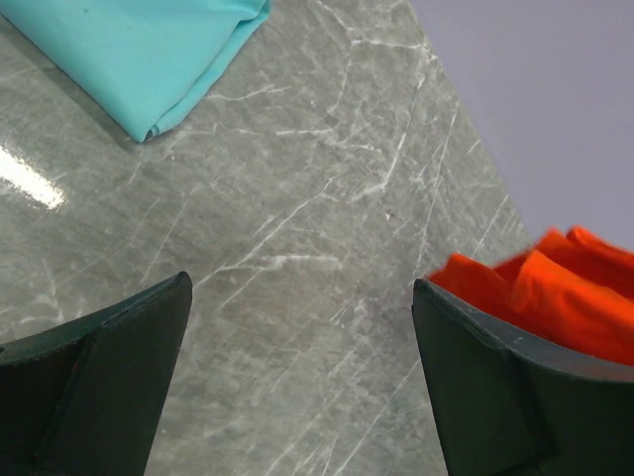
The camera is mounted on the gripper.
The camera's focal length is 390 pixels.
From the camera's point of view, is the spot at pixel column 280, row 233 or the spot at pixel column 158, row 119 farther away? Answer in a sentence.
=> When the spot at pixel column 158, row 119 and the spot at pixel column 280, row 233 are compared by camera distance, the farther is the spot at pixel column 280, row 233.
What is the distance between the camera and the spot at pixel column 327, row 355? Answer in a sentence.
=> The distance from the camera to the spot at pixel column 327, row 355 is 439mm.
Which is farther from the spot the photo was taken from, the spot at pixel column 468, row 148 or the spot at pixel column 498, row 47? Answer in a sentence.
=> Of the two, the spot at pixel column 468, row 148 and the spot at pixel column 498, row 47, the farther is the spot at pixel column 468, row 148.
